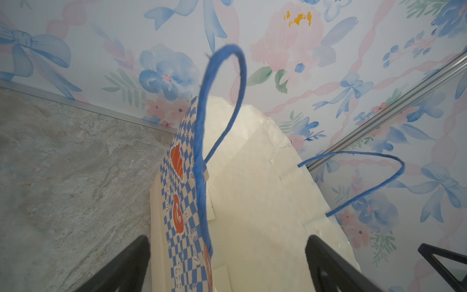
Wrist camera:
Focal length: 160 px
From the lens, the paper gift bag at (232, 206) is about 14.8 inches away.
